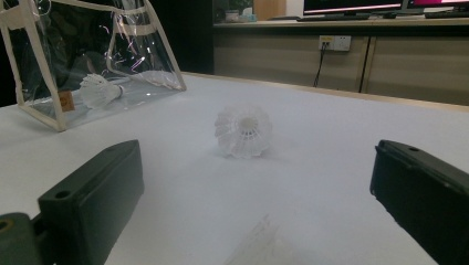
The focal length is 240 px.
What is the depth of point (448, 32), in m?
1.078
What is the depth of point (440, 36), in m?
1.099
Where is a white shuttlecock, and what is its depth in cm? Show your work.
Pixel: (243, 130)
Opposite edges: (216, 131), (271, 131)
Apparent span = 271 - 216 = 55 px
Physical span ≈ 6.1 cm
Distance from the camera = focal length · physical span / apparent span = 240 · 6.1 / 55 = 26.6 cm
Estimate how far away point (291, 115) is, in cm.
37.1
